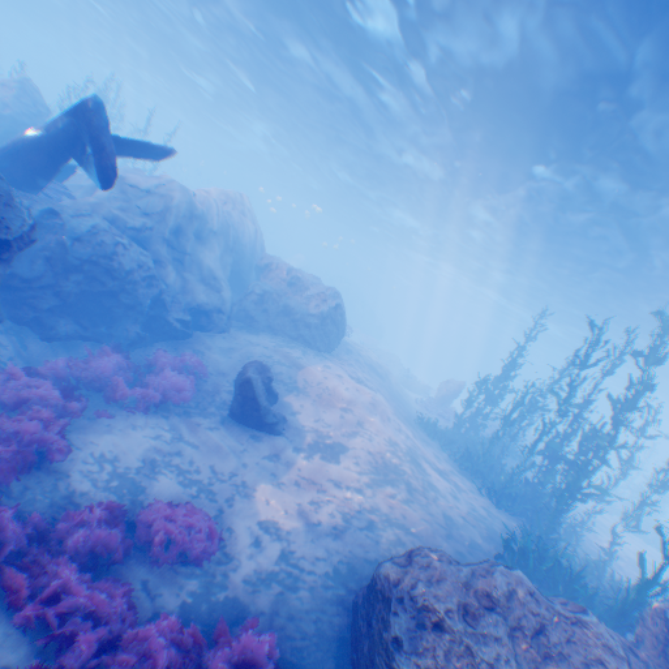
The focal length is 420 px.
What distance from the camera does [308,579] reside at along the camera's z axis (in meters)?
7.52

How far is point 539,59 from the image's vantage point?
527 inches

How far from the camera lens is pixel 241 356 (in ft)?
49.3

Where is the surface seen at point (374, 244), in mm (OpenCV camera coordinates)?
(5526, -12251, 58478)

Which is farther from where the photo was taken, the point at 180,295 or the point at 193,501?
the point at 180,295

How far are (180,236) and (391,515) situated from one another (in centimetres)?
1242

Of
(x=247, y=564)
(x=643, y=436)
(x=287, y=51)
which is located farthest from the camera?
(x=287, y=51)

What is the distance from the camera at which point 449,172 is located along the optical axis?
24342 millimetres

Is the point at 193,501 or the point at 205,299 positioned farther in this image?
the point at 205,299

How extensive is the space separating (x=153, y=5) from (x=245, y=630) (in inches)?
1280

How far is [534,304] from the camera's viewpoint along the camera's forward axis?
40902mm

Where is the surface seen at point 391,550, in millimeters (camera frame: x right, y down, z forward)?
(1196, 4564, 8545)

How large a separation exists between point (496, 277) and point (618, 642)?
1425 inches

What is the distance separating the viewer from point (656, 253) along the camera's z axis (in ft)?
65.4

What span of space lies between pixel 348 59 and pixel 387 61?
238 cm

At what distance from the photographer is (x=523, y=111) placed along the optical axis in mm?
15999

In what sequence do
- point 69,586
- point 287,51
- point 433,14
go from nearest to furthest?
point 69,586 < point 433,14 < point 287,51

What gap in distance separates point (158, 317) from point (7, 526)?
9.35 metres

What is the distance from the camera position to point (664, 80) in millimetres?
11671

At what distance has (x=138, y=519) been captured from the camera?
7504 mm

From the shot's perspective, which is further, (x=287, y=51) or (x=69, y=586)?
(x=287, y=51)

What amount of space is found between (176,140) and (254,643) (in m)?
78.6

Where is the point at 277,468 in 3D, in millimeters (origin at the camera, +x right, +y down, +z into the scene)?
(-1424, 3336, 10111)
